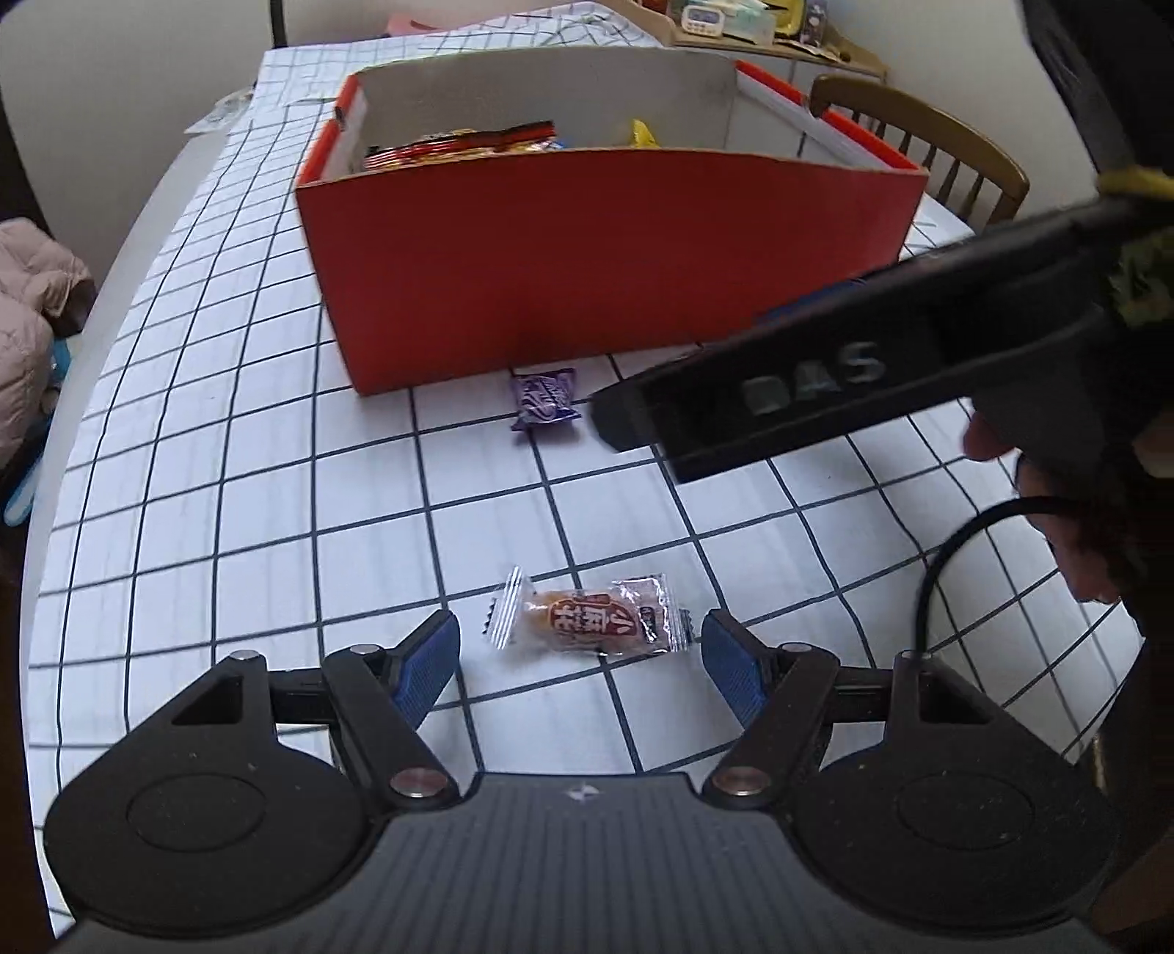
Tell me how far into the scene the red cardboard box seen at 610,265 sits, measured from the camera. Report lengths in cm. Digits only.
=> 21.1
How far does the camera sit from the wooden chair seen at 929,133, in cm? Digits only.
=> 70.8
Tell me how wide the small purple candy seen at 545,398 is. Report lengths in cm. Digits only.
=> 2.5
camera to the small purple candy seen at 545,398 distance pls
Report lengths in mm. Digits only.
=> 226
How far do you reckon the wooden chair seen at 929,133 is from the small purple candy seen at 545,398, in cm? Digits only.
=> 103.3
